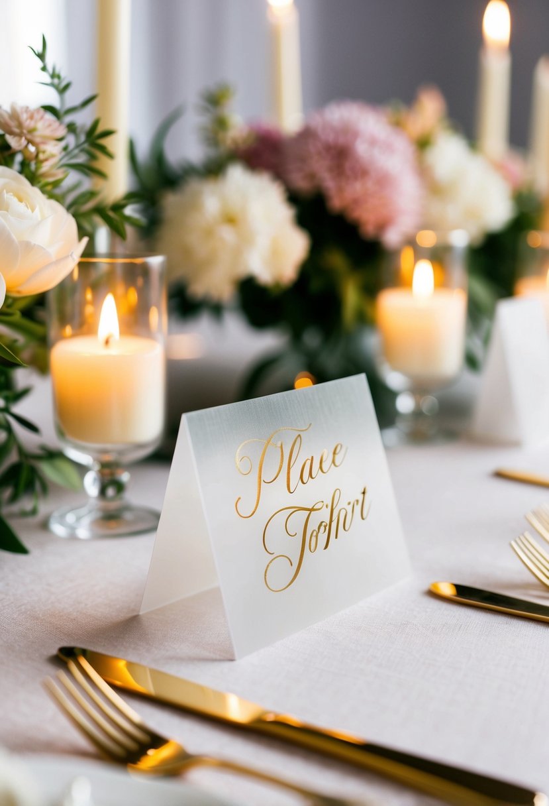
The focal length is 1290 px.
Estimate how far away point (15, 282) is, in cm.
51.5
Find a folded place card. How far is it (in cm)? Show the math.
Position in the image: (279, 511)
Edge pixels: (146, 610), (373, 407)
Apparent size = √((373 - 146)² + (610 - 407)²) = 305 px
Real size ≈ 11.8 cm
Depth = focal length × real size / apparent size = 1290 × 11.8 / 305 = 49.9 cm
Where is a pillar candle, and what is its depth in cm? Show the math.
Position in the image: (109, 387)
Edge pixels: (106, 298), (129, 443)
Apparent size = √((129 - 106)² + (443 - 298)²) = 147 px
Real size ≈ 6.5 cm
Depth = focal length × real size / apparent size = 1290 × 6.5 / 147 = 57.0 cm
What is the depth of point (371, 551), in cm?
52.4
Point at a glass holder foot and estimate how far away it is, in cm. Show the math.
Position in the image: (104, 510)
Edge pixels: (48, 519), (157, 512)
Apparent size = √((157 - 48)² + (519 - 512)²) = 109 px
Real size ≈ 5.1 cm
Depth = focal length × real size / apparent size = 1290 × 5.1 / 109 = 60.4 cm
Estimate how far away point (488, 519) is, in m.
0.605
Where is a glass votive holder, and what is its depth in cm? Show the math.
Position in the image: (108, 385)
Edge pixels: (101, 535), (113, 257)
Apparent size = √((113 - 101)² + (535 - 257)²) = 278 px
Real size ≈ 12.3 cm
Depth = focal length × real size / apparent size = 1290 × 12.3 / 278 = 57.1 cm
